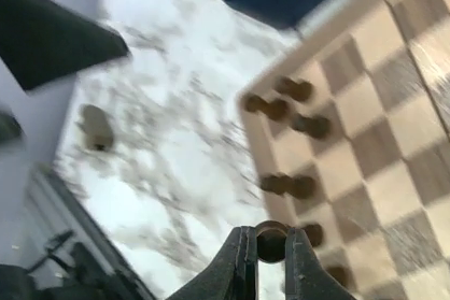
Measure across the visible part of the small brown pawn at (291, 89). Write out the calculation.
Actual span ≈ 2.8 cm
Edges: (273, 86), (312, 93)
Span in the image = √((312 − 273)² + (93 − 86)²) = 40 px
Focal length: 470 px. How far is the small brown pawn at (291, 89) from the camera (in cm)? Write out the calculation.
Distance from the camera = focal length × actual span / span in the image = 470 × 2.8 / 40 = 32.9 cm
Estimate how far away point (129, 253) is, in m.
0.510
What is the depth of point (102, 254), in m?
0.547
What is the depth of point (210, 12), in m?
0.445
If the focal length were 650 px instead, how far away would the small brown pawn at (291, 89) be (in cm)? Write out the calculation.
Distance from the camera = focal length × actual span / span in the image = 650 × 2.8 / 40 = 45.5 cm
